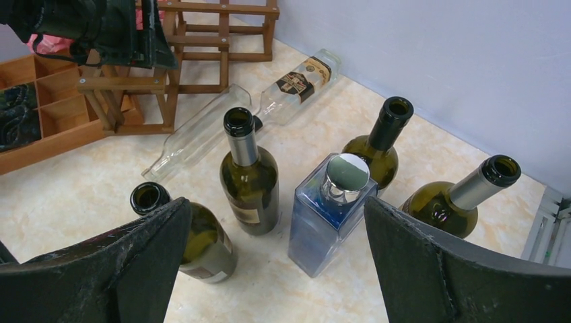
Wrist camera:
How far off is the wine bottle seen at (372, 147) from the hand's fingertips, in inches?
Distance is 8.3in.
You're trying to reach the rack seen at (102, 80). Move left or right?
Left, that's it.
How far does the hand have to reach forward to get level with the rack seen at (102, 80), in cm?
I'd say 30.5cm.
